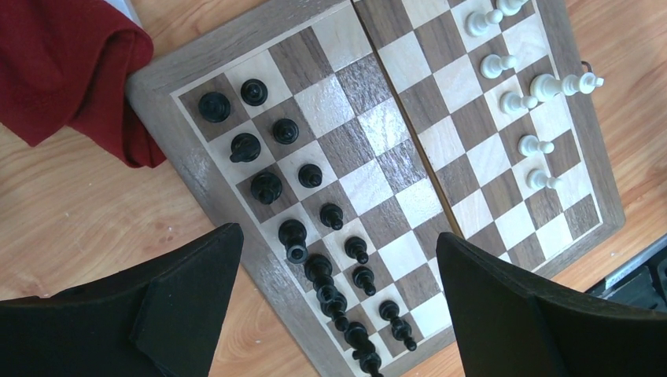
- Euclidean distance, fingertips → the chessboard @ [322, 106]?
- My estimate: 99 mm.
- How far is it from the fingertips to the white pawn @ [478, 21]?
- About 176 mm from the white pawn @ [478, 21].
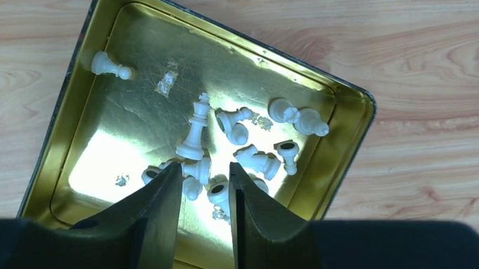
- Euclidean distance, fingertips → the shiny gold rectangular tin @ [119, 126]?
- My estimate: 94 mm.
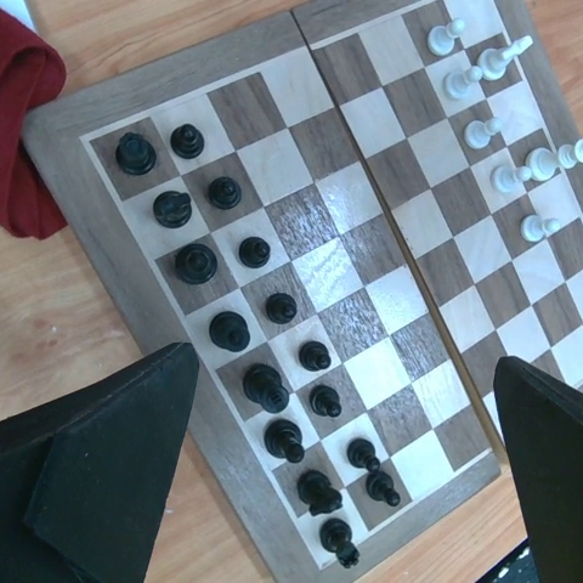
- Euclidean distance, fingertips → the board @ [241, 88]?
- My estimate: 173 mm.
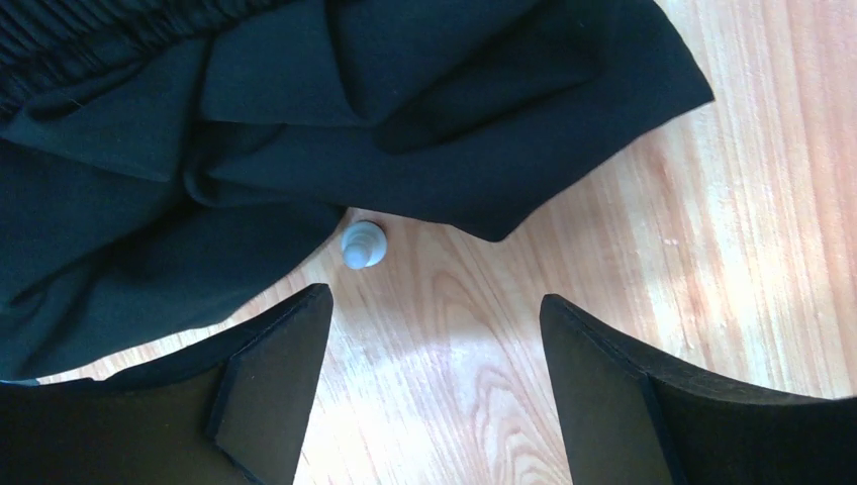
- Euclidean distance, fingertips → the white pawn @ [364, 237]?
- My estimate: 33 mm.
